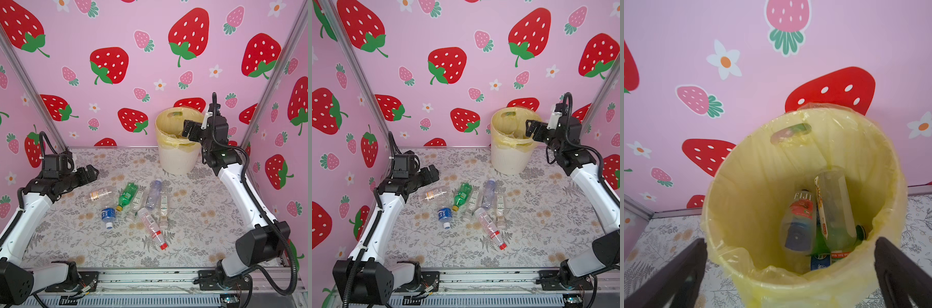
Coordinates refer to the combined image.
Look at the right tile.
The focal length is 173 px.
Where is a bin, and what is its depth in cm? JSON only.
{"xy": [734, 187], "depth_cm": 30.7}
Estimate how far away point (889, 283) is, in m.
0.082
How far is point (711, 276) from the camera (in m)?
0.476
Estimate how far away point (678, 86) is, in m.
0.354
